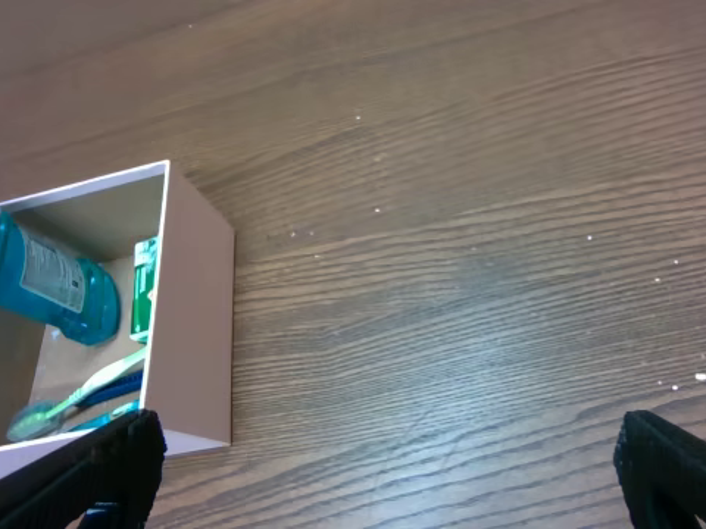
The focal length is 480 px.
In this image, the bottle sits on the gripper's left.
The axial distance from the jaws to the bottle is 0.21 meters.
